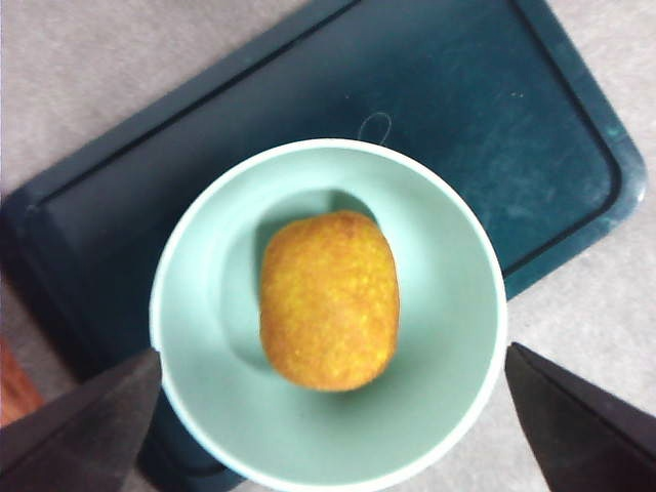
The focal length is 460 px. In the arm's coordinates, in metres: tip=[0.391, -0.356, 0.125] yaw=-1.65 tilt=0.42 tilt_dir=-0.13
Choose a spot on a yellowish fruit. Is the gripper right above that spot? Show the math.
Yellowish fruit: at (330, 299)
Spot straight below the gripper: (336, 336)
Error right in the image ≈ -0.002 m
Error up in the image ≈ 0.013 m
Image right, in the arm's axes = (cos(yaw), sin(yaw)) = (cos(-1.65), sin(-1.65)) = (-0.079, -0.997)
Image up, in the arm's axes = (-sin(yaw), cos(yaw)) = (0.997, -0.079)
Move = error right × image right + error up × image up = -0.002 × (-0.079, -0.997) + 0.013 × (0.997, -0.079) = (0.013, 0.001) m
New position = tip + move = (0.391, -0.356) + (0.013, 0.001) = (0.404, -0.355) m
Distance to move = √(0.013² + 0.001²) = 0.013 m
Lined up (within 0.02 m)? 0.013 < 0.02, so yes
